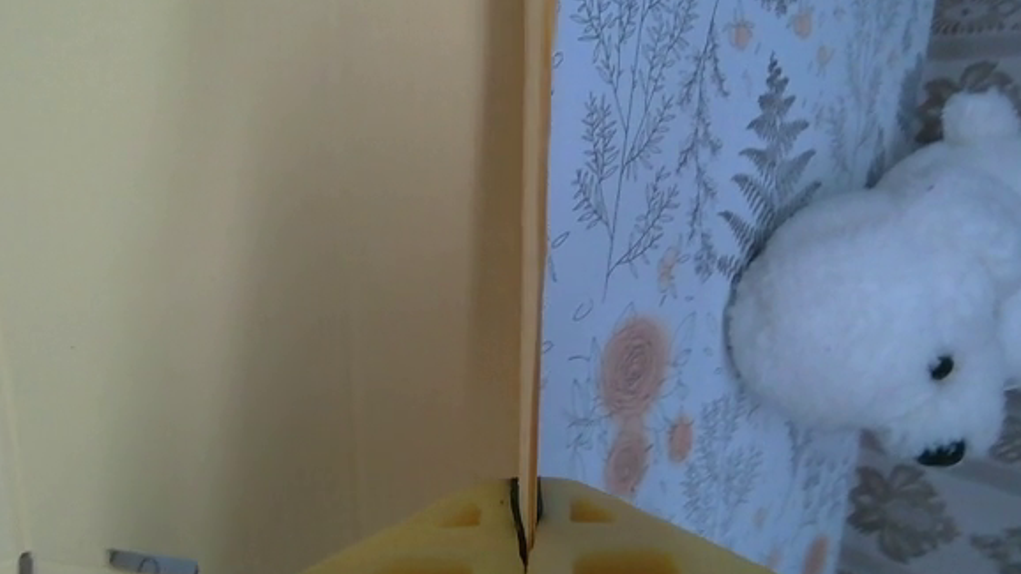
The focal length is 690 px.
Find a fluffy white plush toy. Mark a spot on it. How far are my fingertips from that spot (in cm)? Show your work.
Where the fingertips would meet: pixel (522, 516), depth: about 9.3 cm
Fluffy white plush toy: pixel (910, 299), depth: about 26.7 cm
Ahead = object depth - fingertip depth = 26.7 - 9.3 = 17.4 cm
Right of the fingertips: about 15.4 cm
Down from the fingertips: about -1.8 cm
Total distance = sqrt(ahead^2 + right^2 + down^2) = sqrt(17.4^2 + 15.4^2 + (-1.8)^2) = 23.3 cm
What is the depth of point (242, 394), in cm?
16.0
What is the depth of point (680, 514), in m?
0.324
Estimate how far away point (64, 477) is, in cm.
14.7
